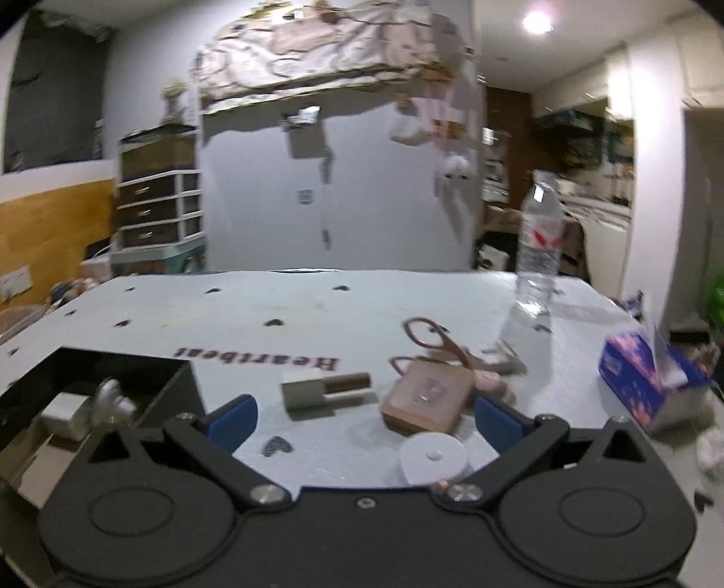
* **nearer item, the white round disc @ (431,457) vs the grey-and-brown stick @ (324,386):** white round disc
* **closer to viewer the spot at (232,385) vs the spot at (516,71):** spot at (232,385)
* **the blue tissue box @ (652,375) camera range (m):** 0.229
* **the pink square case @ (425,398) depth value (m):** 0.279
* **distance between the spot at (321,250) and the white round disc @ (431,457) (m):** 1.180
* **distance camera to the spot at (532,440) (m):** 0.073
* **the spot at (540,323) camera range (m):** 0.465
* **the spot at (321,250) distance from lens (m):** 1.324
